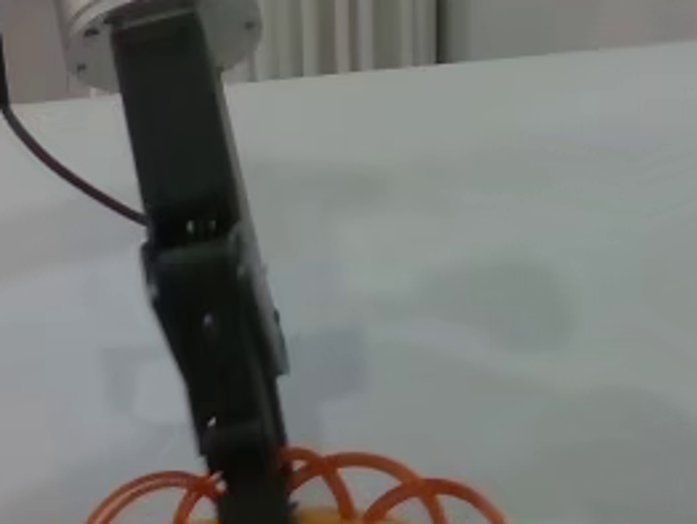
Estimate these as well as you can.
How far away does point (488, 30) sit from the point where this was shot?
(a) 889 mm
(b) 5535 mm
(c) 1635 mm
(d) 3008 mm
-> c
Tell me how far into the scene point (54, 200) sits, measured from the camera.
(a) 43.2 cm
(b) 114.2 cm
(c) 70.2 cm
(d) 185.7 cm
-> c
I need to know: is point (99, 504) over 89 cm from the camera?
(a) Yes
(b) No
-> b
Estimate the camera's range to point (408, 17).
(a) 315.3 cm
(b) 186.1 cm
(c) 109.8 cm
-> b
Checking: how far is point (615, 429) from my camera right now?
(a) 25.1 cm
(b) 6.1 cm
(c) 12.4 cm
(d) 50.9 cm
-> d
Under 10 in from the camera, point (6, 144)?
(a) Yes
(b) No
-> b
